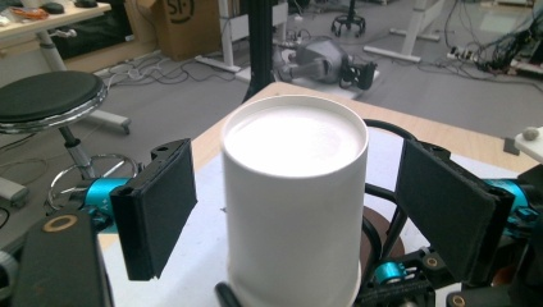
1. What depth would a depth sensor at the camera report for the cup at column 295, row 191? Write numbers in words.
ten centimetres
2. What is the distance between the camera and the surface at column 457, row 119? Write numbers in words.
one hundred seventy-one centimetres
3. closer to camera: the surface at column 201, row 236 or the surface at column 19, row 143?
the surface at column 201, row 236
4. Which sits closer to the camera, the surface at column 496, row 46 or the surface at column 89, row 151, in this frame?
the surface at column 89, row 151
